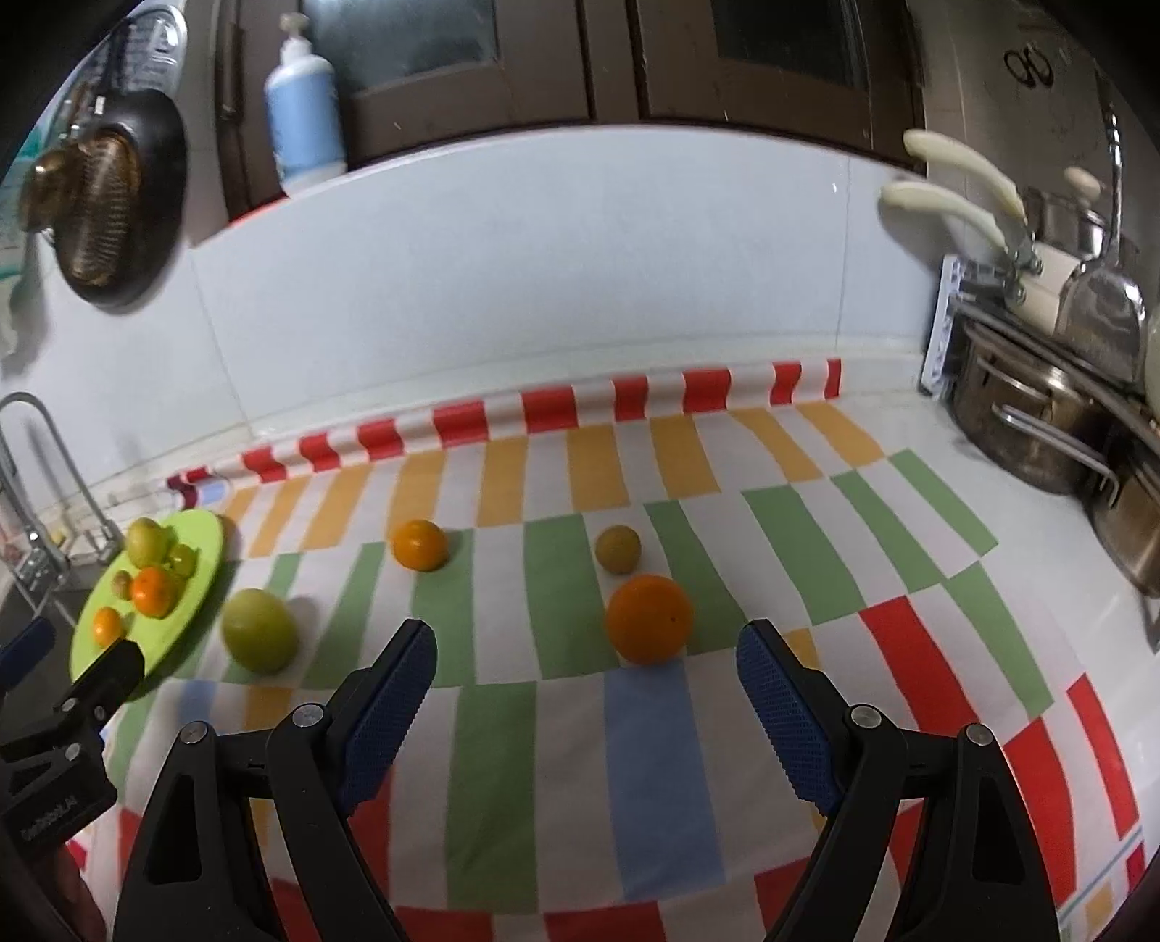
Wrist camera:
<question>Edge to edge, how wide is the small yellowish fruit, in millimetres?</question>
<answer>26mm</answer>
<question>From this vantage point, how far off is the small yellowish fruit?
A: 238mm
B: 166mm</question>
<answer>A</answer>
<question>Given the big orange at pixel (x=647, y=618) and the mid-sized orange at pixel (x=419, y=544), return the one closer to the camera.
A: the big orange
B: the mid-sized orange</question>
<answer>A</answer>
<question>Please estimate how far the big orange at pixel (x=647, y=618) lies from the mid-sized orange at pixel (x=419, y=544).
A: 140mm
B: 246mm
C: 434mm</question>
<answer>A</answer>
